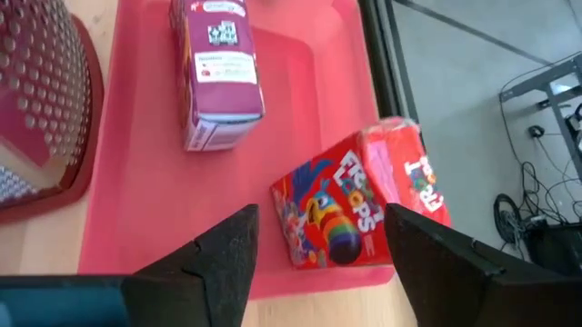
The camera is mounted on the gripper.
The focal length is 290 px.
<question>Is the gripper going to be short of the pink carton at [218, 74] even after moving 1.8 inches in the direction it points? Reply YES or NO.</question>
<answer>YES</answer>
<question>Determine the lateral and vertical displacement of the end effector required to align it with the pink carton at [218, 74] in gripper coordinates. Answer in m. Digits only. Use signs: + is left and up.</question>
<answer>0.054, 0.045</answer>
